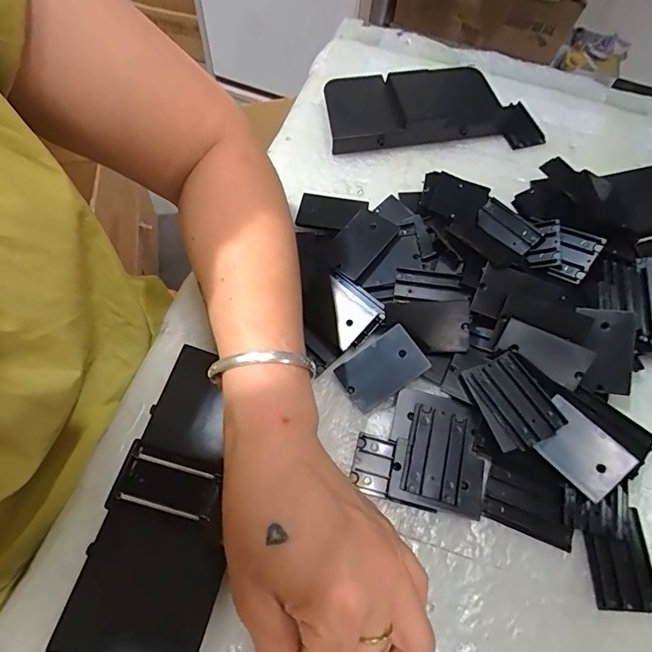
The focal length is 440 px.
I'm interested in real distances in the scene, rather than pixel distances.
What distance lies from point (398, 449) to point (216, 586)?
126mm

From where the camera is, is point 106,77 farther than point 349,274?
No

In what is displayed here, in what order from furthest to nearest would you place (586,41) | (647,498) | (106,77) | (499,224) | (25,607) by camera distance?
(586,41) → (499,224) → (647,498) → (25,607) → (106,77)

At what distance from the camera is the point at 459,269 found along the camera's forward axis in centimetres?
31.8

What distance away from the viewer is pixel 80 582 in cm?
22.7

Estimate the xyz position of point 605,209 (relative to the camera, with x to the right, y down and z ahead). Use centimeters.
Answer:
(21.1, -8.8, 32.9)

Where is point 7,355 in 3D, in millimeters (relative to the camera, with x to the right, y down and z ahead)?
(-142, 13, 195)

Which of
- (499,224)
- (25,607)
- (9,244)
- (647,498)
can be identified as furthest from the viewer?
(499,224)

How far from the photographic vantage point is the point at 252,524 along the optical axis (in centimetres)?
17.7

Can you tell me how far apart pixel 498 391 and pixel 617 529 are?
0.103 metres

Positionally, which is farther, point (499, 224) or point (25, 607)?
point (499, 224)

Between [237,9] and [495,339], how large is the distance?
179.0 cm

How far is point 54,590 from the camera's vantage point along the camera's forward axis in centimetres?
23.9

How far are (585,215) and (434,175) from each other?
0.398 feet

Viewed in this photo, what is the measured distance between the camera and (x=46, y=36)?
183mm

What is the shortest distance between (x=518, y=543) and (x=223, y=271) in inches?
9.22

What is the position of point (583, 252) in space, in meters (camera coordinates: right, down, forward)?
(0.180, -0.051, 0.305)

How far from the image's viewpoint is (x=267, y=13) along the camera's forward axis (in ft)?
4.940

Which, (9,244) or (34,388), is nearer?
(9,244)

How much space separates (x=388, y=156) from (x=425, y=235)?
0.363ft

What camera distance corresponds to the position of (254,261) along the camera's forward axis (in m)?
0.239

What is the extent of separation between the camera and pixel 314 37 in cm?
140.6

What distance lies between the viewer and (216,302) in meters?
0.238
